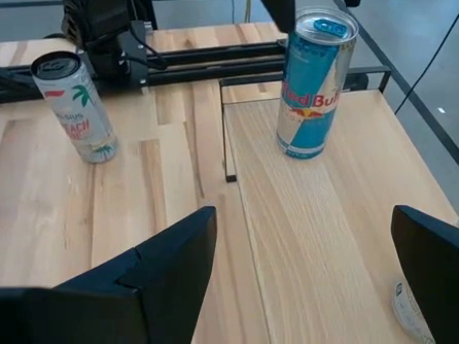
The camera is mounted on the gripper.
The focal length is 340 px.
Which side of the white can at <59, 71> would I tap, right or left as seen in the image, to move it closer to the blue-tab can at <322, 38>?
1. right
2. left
2. left
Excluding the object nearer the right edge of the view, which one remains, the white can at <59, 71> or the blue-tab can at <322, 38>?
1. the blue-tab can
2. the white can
2. the white can
